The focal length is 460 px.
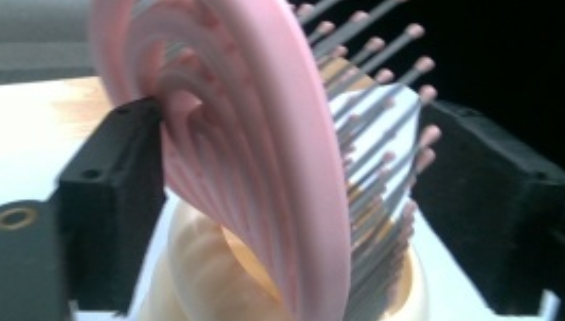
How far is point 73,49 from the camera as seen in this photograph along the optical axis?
161.5 centimetres

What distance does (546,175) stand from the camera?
76mm

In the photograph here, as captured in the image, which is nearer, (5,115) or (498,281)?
(498,281)

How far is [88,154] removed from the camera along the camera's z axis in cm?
7.7

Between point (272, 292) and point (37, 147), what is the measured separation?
0.22 metres

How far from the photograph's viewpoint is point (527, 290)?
82 mm

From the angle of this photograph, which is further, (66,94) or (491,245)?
(66,94)

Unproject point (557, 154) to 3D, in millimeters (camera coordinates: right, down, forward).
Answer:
(623, -17, 1106)

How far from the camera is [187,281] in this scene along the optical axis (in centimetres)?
15.5

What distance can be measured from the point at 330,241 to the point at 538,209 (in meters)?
0.03

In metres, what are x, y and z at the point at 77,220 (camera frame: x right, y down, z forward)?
(-0.032, 0.009, 0.071)

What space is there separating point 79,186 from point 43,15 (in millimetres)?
1972

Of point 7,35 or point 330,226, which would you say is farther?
point 7,35

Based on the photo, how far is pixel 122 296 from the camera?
0.253ft

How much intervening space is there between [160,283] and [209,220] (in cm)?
4.1

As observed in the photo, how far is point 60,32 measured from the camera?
5.477 ft

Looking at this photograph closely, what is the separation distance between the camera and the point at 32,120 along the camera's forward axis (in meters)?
0.32

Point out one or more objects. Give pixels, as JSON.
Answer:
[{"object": "brush", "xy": [249, 134]}]
